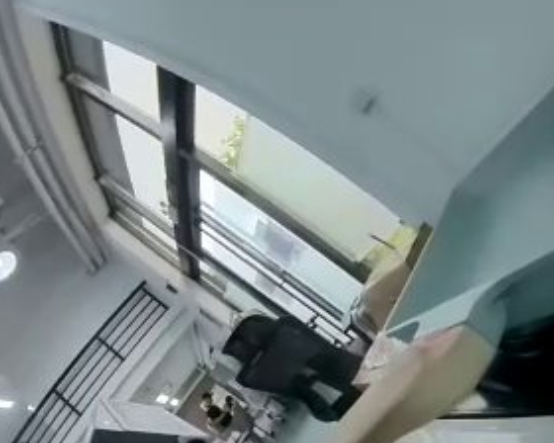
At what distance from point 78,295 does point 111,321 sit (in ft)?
3.050

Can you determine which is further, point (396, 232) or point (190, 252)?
point (190, 252)

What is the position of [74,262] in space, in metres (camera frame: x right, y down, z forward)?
(-4.320, 0.617, 5.839)

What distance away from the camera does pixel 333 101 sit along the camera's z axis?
1362 mm

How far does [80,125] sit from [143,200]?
53.23 inches

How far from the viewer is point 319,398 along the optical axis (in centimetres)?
138.8

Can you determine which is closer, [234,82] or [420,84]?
[420,84]

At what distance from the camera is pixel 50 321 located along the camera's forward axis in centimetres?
500.6

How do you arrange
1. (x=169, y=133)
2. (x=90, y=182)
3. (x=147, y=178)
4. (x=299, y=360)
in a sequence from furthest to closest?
(x=90, y=182) → (x=147, y=178) → (x=169, y=133) → (x=299, y=360)

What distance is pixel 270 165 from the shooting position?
232.9 cm

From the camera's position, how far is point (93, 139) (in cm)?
405.9

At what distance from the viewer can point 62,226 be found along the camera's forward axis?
481.7 cm

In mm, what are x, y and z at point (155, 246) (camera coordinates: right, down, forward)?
(-2135, 360, 5177)

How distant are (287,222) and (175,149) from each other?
1.222 meters

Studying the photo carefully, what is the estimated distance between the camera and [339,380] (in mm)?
1387

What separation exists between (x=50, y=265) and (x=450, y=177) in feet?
23.018

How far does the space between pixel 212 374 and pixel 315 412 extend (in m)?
4.714

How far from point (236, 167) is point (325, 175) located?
0.860 meters

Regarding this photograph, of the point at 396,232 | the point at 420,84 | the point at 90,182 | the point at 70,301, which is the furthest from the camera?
the point at 70,301

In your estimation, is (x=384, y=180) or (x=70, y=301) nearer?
(x=384, y=180)

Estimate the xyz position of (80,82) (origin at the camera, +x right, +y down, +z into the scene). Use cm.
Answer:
(-215.0, -165.9, 312.7)

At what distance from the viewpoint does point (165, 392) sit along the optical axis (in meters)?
5.927

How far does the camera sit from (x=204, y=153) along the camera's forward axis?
272.7cm
